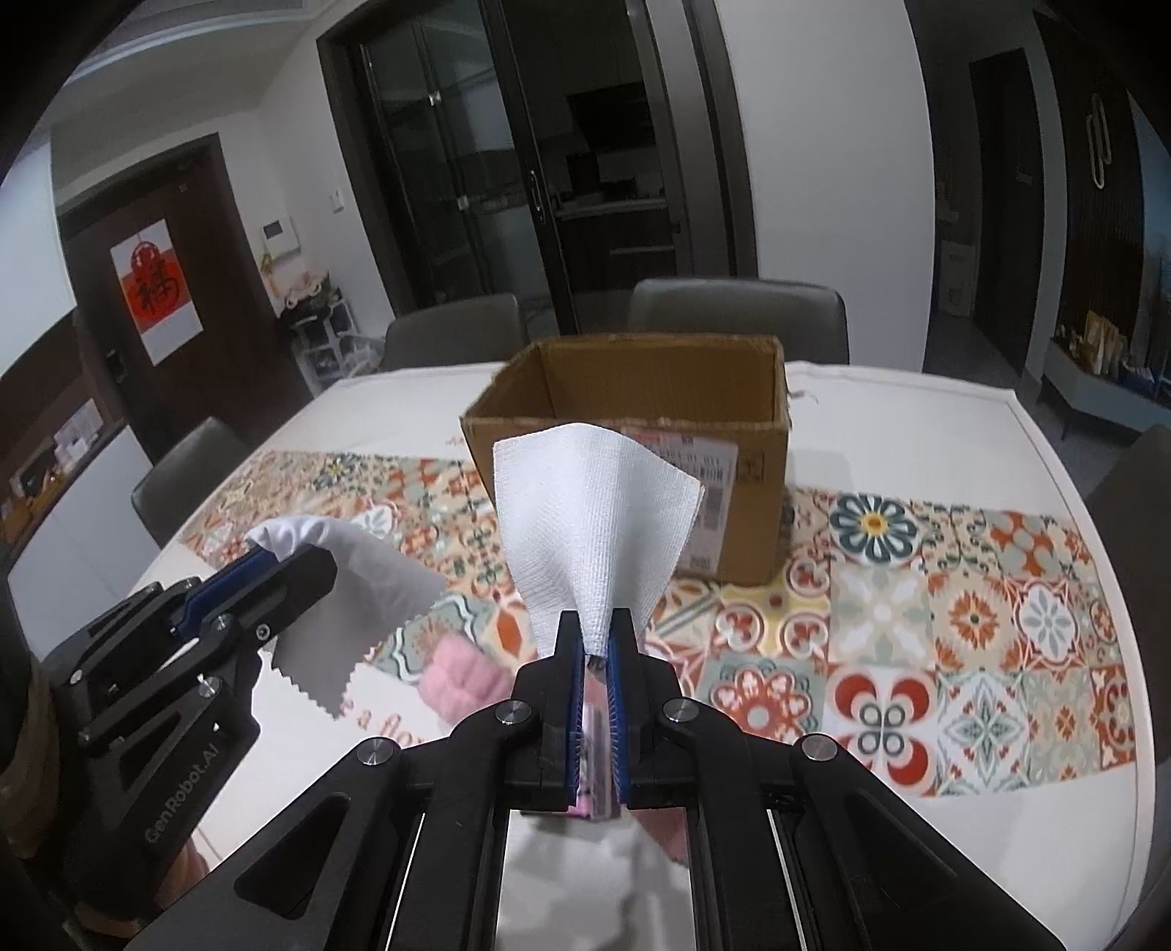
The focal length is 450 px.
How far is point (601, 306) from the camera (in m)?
3.120
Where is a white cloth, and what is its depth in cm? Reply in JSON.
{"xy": [595, 516], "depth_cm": 11.9}
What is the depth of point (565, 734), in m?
0.071
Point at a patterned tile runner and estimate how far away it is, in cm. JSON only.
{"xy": [949, 641], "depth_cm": 25.5}
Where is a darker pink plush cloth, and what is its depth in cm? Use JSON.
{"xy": [461, 682], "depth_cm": 25.6}
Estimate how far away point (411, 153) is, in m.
1.341
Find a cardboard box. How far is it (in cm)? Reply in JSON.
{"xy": [705, 401], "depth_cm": 39.8}
